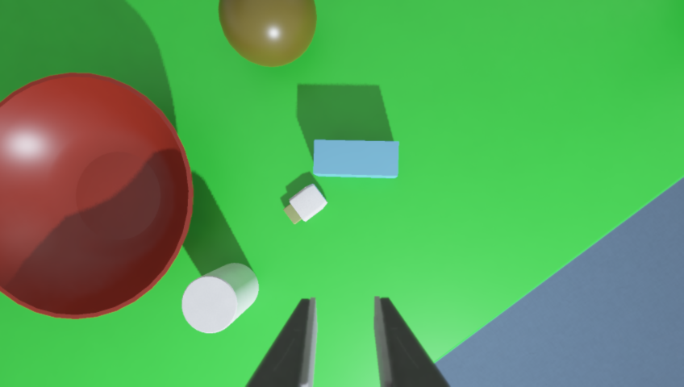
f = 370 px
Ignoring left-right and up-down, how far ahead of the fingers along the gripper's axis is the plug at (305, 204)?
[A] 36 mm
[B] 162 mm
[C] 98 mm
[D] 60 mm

B

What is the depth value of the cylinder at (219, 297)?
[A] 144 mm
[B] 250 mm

B

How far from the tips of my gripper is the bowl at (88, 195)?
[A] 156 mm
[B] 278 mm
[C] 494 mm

B

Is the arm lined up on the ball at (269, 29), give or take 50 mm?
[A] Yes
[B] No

B

